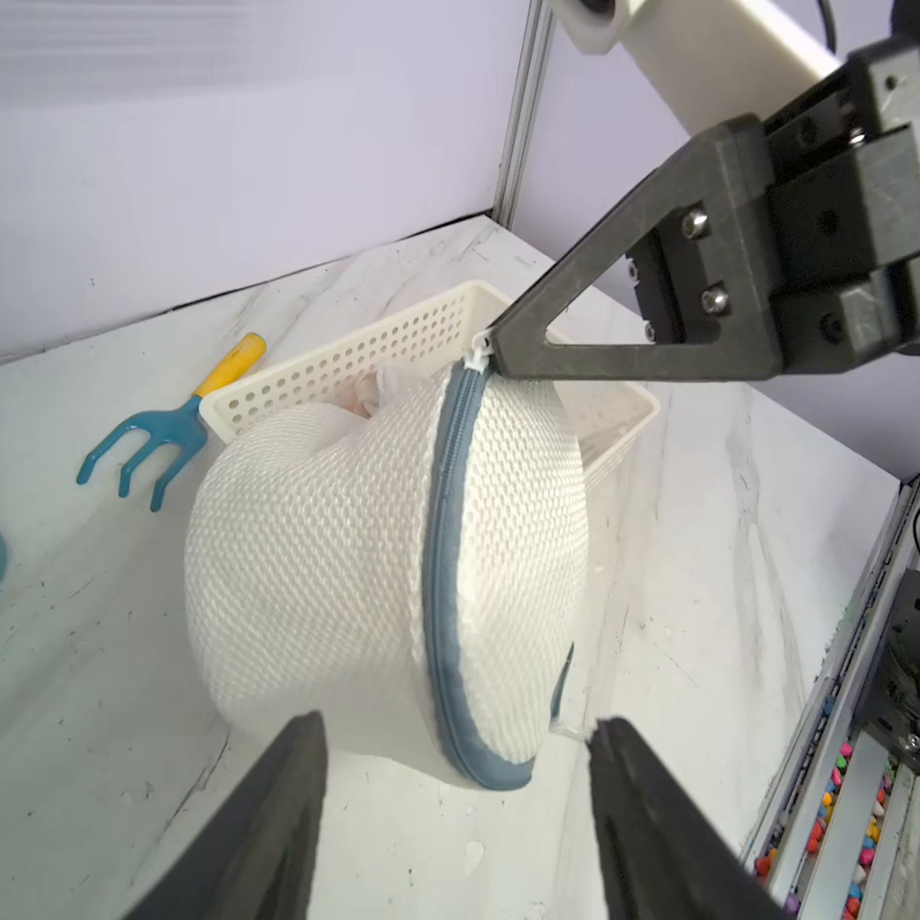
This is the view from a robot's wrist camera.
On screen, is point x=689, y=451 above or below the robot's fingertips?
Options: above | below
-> above
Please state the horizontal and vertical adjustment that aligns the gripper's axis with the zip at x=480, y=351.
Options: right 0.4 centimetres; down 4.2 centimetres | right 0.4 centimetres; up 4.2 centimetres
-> right 0.4 centimetres; up 4.2 centimetres
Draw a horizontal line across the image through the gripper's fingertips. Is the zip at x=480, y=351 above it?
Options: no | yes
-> yes
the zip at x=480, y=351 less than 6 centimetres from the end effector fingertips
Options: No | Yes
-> No
